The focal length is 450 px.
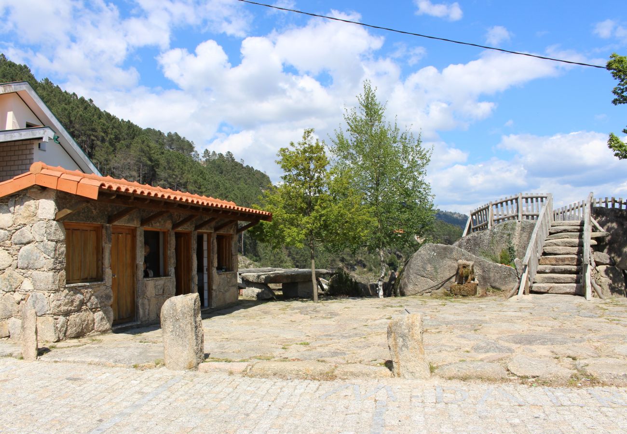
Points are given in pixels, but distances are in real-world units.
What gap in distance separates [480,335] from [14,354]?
6.90m

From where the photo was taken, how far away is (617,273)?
15.0 metres

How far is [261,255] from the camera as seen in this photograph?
53.0m

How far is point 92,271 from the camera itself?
830 centimetres

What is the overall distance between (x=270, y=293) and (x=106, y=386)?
11.5 m

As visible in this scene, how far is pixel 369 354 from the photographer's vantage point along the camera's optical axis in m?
6.24

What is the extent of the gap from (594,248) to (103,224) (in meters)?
15.4

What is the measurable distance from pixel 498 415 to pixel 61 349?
6003 millimetres

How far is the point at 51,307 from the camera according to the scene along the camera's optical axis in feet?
23.6

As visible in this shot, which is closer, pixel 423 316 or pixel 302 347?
pixel 302 347

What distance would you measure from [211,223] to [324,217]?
318 cm

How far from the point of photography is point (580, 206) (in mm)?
16062

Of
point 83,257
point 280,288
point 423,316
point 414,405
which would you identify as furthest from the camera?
point 280,288

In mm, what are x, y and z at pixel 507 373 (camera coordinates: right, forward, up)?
(2172, 5082, -1756)

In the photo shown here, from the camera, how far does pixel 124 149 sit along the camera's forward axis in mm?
43688

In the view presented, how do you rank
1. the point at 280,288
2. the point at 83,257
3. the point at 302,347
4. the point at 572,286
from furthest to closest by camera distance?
the point at 280,288, the point at 572,286, the point at 83,257, the point at 302,347

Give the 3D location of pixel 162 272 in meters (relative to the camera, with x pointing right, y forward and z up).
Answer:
(-3.46, 10.40, -1.26)

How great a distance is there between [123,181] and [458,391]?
7340 millimetres

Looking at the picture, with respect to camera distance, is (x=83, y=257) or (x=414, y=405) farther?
(x=83, y=257)

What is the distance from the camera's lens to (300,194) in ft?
44.1

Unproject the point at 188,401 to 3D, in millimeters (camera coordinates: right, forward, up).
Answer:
(-1240, 4520, -1840)

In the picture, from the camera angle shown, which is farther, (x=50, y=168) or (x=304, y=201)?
(x=304, y=201)

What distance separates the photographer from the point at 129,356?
6148 millimetres
